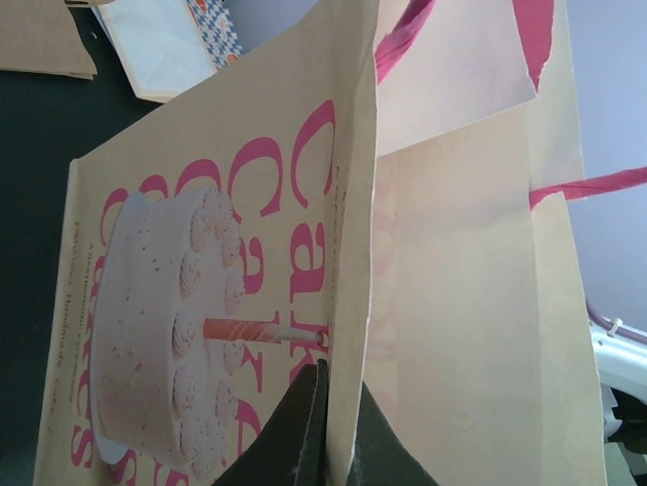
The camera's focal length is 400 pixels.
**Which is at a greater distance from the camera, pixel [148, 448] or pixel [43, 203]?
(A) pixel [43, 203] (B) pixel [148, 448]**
(A) pixel [43, 203]

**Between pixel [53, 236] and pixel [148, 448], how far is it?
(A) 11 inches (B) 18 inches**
(A) 11 inches

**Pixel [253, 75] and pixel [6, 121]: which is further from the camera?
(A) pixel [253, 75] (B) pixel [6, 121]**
(B) pixel [6, 121]

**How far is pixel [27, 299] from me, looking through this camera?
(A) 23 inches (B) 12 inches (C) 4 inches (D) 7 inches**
(B) 12 inches

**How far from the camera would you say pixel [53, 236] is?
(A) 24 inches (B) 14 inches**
(B) 14 inches

